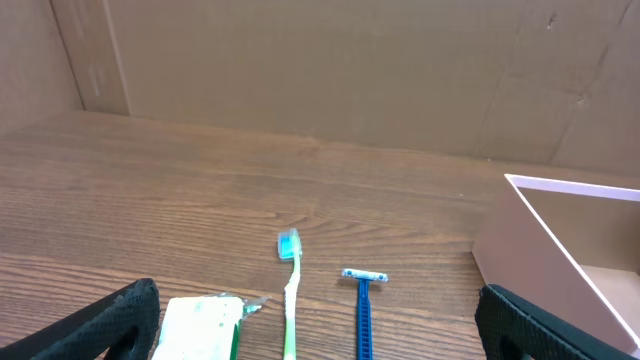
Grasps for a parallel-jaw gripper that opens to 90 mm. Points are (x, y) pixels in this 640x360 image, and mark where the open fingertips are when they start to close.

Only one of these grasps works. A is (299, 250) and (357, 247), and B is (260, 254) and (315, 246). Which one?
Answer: B

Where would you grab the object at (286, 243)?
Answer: [[268, 254], [310, 252]]

